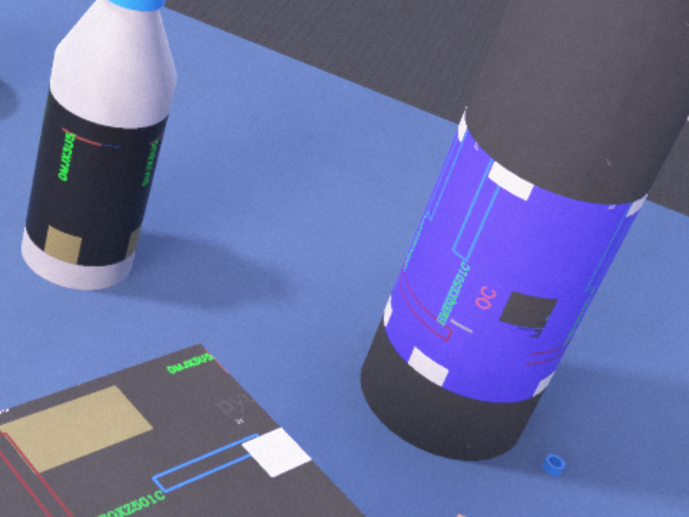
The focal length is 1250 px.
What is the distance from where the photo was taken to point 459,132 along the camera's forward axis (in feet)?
1.790

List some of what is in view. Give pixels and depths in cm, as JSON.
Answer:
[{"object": "bottle", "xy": [102, 131], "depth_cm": 56.7}]

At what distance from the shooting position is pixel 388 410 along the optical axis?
1.971 feet

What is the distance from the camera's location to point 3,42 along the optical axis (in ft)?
2.590

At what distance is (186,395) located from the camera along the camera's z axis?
43.8 centimetres

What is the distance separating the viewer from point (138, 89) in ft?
1.836

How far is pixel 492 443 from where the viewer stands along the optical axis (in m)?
0.599

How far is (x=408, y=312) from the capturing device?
0.578 metres

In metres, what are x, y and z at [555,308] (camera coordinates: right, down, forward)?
(0.093, 0.022, 0.550)

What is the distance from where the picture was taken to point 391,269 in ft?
2.341

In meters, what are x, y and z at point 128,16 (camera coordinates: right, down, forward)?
(-0.095, -0.106, 0.550)

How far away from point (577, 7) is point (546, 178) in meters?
0.072
